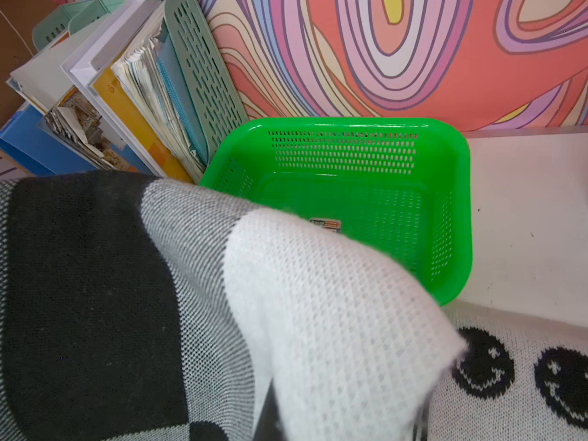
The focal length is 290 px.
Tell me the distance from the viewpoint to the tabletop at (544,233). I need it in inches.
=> 14.9 in
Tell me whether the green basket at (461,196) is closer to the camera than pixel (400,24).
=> yes
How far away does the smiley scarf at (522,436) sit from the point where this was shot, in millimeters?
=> 248 mm
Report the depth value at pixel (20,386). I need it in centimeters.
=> 15.3 cm
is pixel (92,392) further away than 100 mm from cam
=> yes
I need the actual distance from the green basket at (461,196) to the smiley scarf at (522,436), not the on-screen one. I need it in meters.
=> 0.227 m
